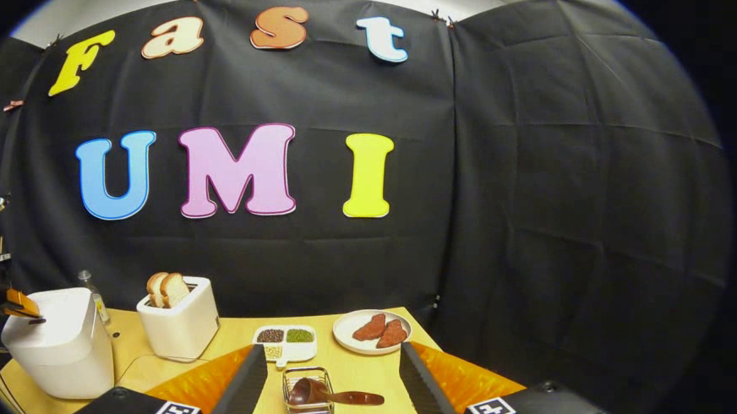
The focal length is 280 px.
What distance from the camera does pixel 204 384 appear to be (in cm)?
7.5

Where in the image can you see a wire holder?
(306, 410)

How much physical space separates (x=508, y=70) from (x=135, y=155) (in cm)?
133.9

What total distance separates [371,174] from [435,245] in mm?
390

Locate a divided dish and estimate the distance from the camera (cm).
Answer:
(288, 339), 56.9 cm

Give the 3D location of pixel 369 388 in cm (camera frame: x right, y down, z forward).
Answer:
(1.6, 40.1, 42.3)

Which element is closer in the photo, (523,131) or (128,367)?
(128,367)

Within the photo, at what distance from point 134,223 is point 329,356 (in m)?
0.743

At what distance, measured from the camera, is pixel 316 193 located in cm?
82.7

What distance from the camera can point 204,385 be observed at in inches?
2.91

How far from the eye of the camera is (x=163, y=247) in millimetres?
661

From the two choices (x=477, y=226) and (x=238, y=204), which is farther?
(x=477, y=226)

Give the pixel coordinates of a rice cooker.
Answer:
(61, 344)

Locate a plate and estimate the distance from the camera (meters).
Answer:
(350, 331), 0.633 meters

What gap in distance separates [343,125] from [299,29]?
474 mm

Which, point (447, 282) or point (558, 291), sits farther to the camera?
point (447, 282)

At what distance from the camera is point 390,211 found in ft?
3.025

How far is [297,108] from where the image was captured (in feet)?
2.601

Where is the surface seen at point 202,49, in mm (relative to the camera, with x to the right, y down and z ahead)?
(-533, -638, 645)

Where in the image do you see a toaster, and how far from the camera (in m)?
(177, 326), 0.405 m

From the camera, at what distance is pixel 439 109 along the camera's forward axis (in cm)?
99.3

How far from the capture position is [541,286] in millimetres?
686
